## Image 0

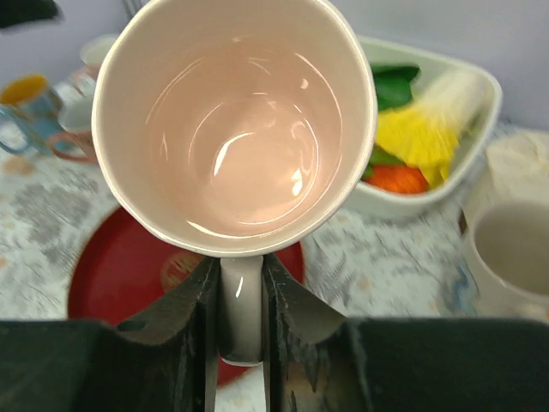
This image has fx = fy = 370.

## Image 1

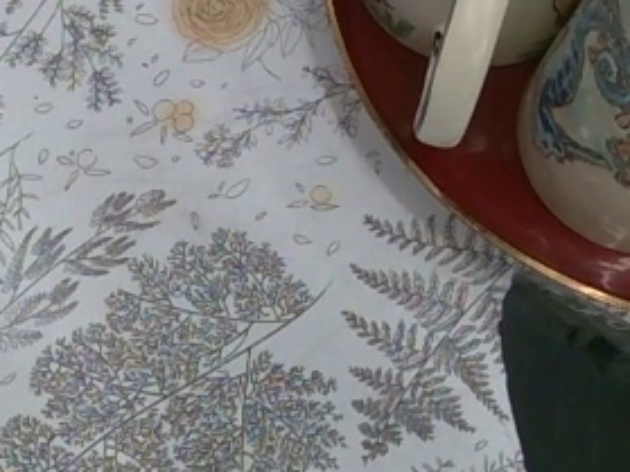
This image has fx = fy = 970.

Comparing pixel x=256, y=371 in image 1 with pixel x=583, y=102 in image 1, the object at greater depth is pixel x=256, y=371 in image 1.
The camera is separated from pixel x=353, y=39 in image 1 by 14.6 inches.
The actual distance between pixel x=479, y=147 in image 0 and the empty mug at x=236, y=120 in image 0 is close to 15.6 inches.
